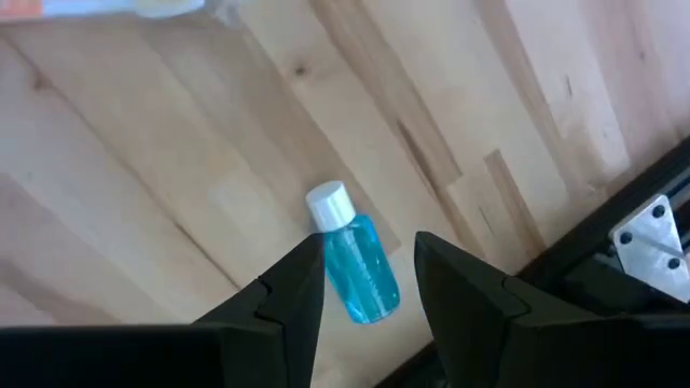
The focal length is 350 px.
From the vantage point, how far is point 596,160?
0.247 m

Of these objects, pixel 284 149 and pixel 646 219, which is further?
pixel 646 219

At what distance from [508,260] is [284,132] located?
18.4 centimetres

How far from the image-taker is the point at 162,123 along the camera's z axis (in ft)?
0.576

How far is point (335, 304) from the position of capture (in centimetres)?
22.9

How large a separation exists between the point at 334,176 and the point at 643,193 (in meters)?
0.224

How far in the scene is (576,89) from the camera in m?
0.228

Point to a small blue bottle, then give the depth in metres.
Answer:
(356, 267), 0.202 metres

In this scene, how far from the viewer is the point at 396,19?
189mm

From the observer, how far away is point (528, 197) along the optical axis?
0.794ft

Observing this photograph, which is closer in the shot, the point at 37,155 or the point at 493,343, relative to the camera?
the point at 493,343

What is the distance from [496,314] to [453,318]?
21 mm

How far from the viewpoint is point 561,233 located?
25.8cm

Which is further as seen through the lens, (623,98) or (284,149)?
(623,98)

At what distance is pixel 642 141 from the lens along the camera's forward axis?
25.3 centimetres

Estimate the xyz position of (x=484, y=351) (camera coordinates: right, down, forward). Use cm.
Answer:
(2.9, 3.3, 7.1)

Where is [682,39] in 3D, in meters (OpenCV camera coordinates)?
(0.232, -0.104, 0.237)

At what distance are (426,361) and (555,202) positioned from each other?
14.7cm
